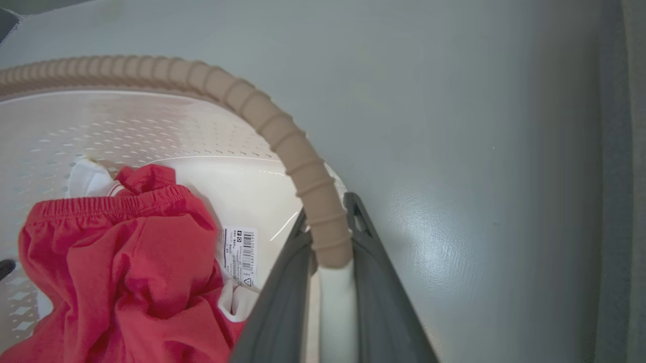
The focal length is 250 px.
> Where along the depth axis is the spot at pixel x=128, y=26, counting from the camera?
roughly 276 mm
